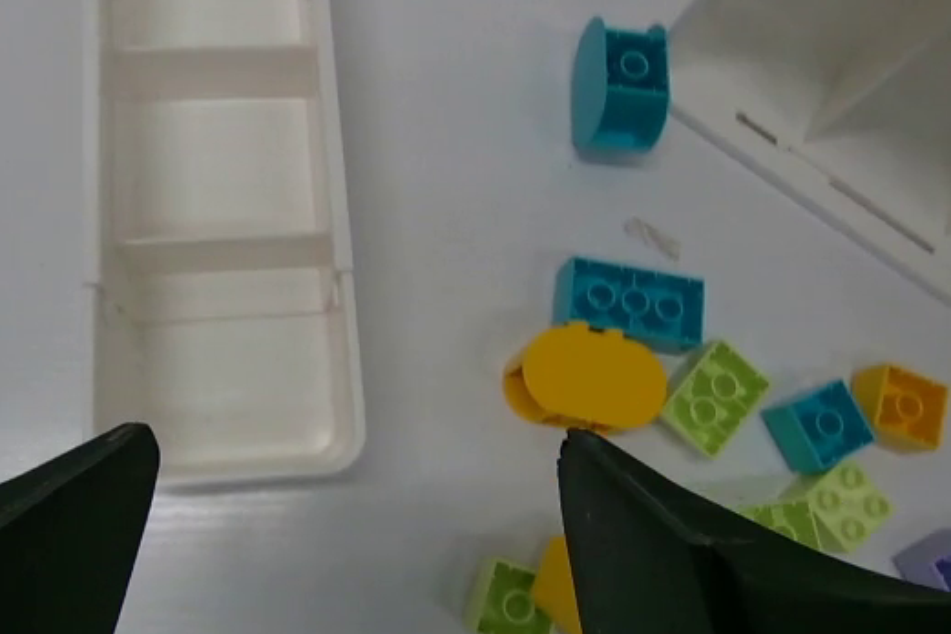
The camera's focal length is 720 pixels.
If a finger tracing straight across the picture must touch the orange lego at (904, 402) before the small lime brick at (506, 614), does it start from the left or right?
Answer: Right
Interpolating halfway from the small lime brick at (506, 614) toward the orange lego at (904, 402), is the new point to the right or left of where you started?
Answer: Right
